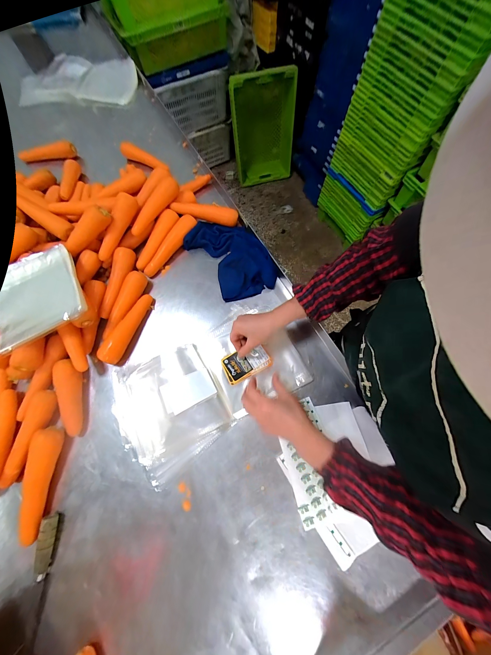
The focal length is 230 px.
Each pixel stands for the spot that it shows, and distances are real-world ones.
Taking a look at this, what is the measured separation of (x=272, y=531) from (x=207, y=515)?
0.13m

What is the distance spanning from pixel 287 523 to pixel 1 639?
0.52m

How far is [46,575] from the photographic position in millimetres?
425

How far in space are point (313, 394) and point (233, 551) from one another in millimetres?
337

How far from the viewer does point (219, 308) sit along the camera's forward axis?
22.99 inches

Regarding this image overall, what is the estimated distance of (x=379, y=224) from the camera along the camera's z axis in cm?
147.5

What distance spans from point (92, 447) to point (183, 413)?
225 mm

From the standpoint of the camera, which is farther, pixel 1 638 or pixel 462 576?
pixel 1 638

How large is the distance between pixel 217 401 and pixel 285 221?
191.8cm

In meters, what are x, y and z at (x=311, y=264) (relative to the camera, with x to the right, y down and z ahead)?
(0.512, -0.489, 1.755)

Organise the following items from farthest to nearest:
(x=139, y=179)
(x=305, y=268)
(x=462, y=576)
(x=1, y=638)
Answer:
(x=305, y=268)
(x=139, y=179)
(x=1, y=638)
(x=462, y=576)

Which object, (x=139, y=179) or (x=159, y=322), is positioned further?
(x=139, y=179)

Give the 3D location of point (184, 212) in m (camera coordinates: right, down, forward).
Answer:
(-0.174, -0.328, 0.646)

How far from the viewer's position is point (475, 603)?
22.6cm

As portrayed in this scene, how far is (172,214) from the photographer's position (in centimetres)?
64.1

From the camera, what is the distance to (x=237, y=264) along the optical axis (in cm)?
59.9

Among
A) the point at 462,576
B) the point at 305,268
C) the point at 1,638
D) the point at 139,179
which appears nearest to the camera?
the point at 462,576

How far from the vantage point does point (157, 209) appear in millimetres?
623

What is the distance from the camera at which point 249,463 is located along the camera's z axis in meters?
0.48

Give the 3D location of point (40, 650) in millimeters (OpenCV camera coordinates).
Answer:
(-358, 563, 397)

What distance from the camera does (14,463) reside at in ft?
1.53

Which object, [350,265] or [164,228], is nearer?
[350,265]

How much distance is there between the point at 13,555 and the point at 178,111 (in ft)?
8.74
